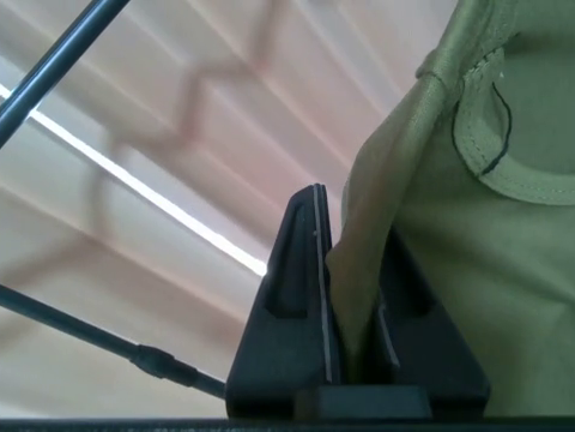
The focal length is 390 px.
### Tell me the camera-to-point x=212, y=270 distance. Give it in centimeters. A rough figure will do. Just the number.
71

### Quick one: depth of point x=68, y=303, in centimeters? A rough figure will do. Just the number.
60

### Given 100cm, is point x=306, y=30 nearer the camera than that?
Yes

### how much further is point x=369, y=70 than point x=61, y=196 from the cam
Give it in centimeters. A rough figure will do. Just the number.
14

